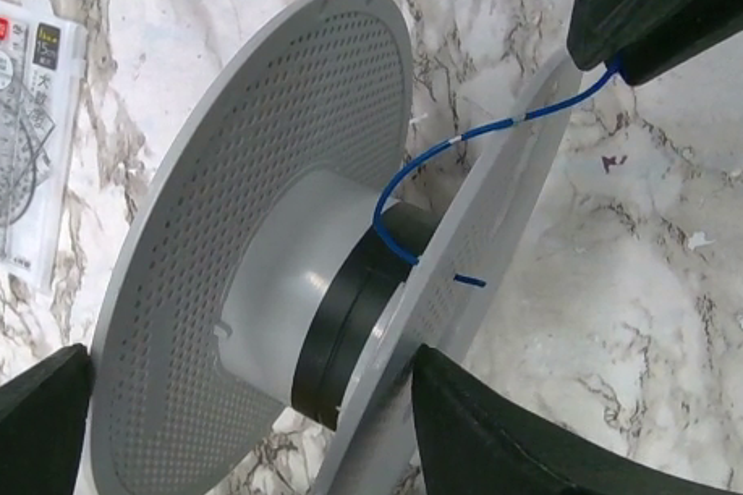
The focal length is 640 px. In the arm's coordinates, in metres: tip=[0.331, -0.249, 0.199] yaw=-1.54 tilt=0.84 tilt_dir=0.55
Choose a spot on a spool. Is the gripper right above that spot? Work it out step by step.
Spool: at (242, 261)
Spot straight below the gripper: (297, 341)
Offset right in the image ≈ -0.016 m
Offset up in the image ≈ 0.021 m
Image right, in the arm's axes = (cos(yaw), sin(yaw)) = (cos(-1.54), sin(-1.54)) = (0.031, -1.000)
Image up, in the arm's axes = (-sin(yaw), cos(yaw)) = (1.000, 0.031)
Move = offset right * image right + offset up * image up = -0.016 * (0.031, -1.000) + 0.021 * (1.000, 0.031) = (0.021, 0.017) m
New position = tip + move = (0.331, -0.249) + (0.021, 0.017) = (0.352, -0.232) m
Distance to move = sqrt(0.021^2 + 0.017^2) = 0.027 m
Lined up (within 0.02 m)? 0.027 >= 0.02, so no
